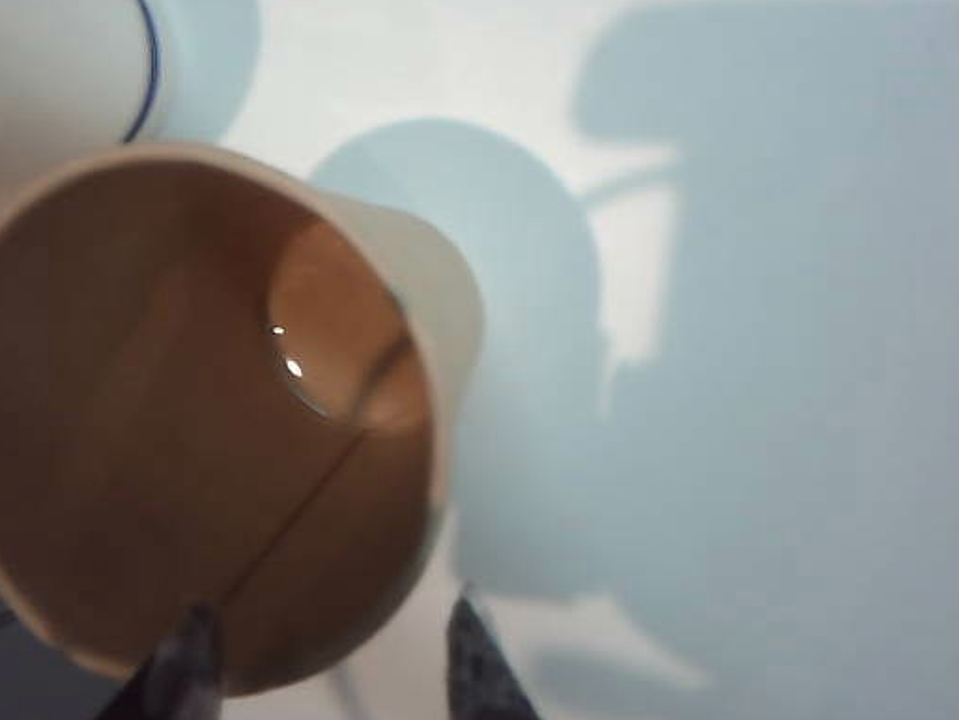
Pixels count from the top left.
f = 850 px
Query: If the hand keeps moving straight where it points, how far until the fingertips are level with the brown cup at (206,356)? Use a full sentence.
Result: Moving straight along its axis, the tool tip reaches the level of the brown cup at (206,356) after 3.1 inches.
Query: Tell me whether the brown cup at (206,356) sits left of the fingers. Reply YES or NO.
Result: YES
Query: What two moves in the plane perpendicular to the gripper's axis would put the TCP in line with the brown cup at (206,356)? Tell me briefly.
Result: Shift 1.5 inches left and 1.0 inches down.
